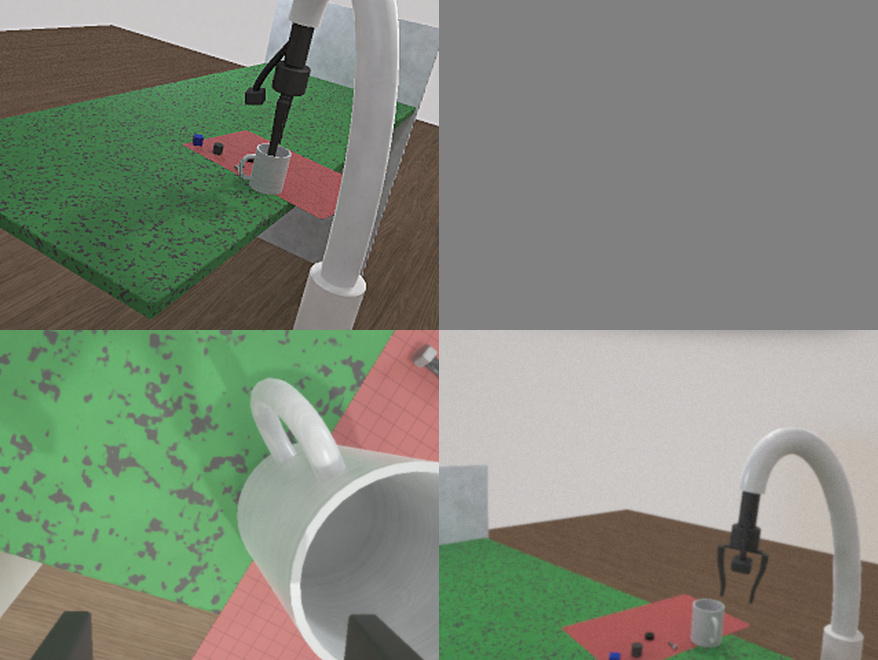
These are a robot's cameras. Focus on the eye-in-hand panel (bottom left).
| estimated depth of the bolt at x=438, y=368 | 7.9 in |
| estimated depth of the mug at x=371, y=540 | 8.4 in |
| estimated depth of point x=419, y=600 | 6.5 in |
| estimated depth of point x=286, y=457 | 7.1 in |
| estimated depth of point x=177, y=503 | 8.0 in |
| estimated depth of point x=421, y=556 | 6.9 in |
